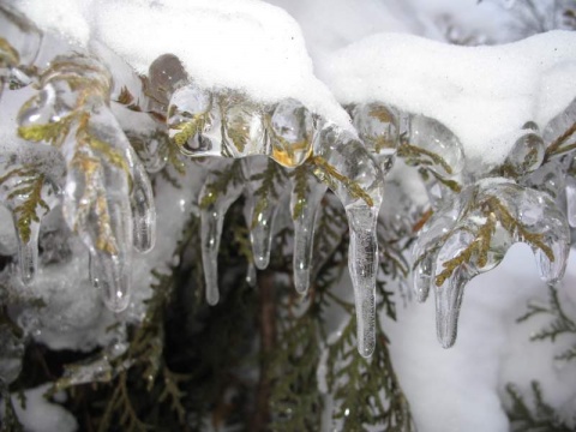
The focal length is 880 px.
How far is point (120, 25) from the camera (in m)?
0.227
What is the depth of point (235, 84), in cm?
22.4
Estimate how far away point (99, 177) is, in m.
0.185
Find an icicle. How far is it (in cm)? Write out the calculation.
Pixel: (361, 216)
Edges: (340, 130), (371, 353)
Size in the image = sqrt((371 - 340)**2 + (353 - 130)**2) = 225 px
Actual size ~ 5.6 cm
Depth = focal length * actual size / size in the image = 880 * 5.6 / 225 = 21.9 cm
